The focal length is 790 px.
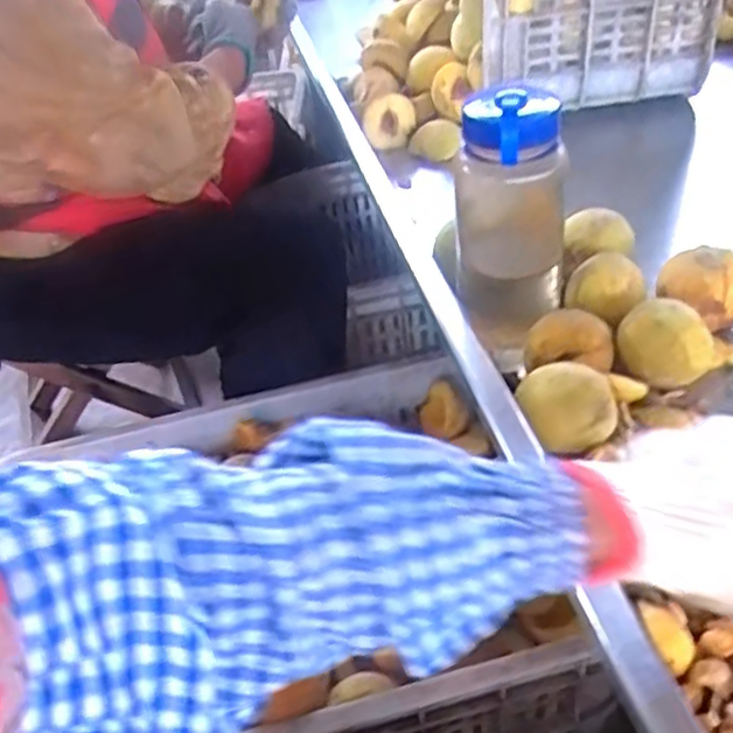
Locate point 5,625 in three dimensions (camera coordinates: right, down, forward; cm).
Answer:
(-10.1, 7.2, 22.0)

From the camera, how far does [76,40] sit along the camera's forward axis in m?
0.737

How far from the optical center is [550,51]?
34.77 inches

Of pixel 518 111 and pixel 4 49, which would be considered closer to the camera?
pixel 518 111

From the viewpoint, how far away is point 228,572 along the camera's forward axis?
0.931ft

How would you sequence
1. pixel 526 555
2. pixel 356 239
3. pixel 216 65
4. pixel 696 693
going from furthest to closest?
pixel 356 239
pixel 216 65
pixel 696 693
pixel 526 555

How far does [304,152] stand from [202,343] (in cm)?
57.2

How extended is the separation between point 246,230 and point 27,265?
240 millimetres

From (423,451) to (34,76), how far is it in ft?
2.014

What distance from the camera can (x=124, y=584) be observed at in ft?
0.829

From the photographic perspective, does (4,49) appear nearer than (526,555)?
No

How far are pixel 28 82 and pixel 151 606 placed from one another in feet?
2.051

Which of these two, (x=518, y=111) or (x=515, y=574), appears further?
(x=518, y=111)

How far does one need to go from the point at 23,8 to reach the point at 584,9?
1.867ft

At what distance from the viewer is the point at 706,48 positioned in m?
0.902

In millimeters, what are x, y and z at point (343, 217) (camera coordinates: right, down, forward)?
(-35, -231, 1223)

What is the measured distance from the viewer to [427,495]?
0.974 ft

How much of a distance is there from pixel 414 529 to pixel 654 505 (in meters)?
0.095

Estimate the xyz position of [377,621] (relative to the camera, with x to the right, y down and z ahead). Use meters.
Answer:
(0.004, 0.100, 0.307)

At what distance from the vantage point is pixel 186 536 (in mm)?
279

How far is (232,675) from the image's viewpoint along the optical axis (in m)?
0.303

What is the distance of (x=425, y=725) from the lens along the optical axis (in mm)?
566

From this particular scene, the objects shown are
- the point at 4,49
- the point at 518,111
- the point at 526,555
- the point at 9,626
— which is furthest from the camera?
the point at 4,49
